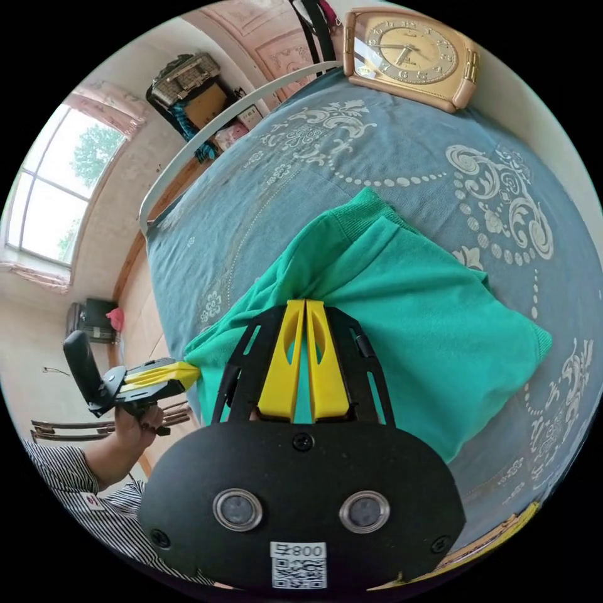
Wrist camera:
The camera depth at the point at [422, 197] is 7.1 inches.
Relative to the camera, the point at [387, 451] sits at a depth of 1.6 inches.
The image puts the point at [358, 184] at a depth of 8.5 inches.
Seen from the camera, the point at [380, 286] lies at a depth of 6.6 inches.
